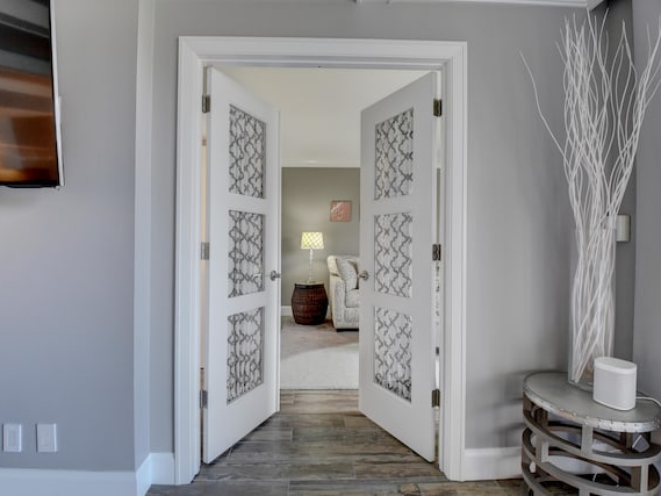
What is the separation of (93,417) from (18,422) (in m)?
0.33

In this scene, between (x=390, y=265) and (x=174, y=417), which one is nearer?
(x=174, y=417)

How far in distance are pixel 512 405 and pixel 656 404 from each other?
1.78ft

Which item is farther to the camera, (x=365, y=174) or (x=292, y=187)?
(x=292, y=187)

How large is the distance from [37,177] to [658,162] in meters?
2.52

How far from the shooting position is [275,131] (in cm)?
224

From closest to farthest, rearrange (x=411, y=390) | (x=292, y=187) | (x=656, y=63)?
(x=656, y=63), (x=411, y=390), (x=292, y=187)

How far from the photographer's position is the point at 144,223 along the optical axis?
5.12 feet

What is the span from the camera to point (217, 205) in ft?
5.71

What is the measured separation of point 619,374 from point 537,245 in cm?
64

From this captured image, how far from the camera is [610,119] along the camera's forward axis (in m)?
1.70

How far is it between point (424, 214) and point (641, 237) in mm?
908

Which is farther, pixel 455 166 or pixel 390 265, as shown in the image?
pixel 390 265

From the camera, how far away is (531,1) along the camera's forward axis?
5.55ft

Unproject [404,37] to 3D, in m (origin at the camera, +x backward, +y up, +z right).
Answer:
(-1.68, 1.01, 0.35)

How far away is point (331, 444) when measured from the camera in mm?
1948

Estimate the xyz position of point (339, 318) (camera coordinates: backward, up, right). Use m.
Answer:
(-4.40, -0.89, 0.11)

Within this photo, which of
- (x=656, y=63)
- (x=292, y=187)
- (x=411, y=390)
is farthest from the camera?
(x=292, y=187)

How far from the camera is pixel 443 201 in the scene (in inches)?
67.7

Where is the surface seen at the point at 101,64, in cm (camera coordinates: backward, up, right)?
(-147, 80, -99)

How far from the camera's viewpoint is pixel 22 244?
4.77 feet

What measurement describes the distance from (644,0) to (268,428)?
2.80 meters

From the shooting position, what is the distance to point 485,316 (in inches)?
67.5
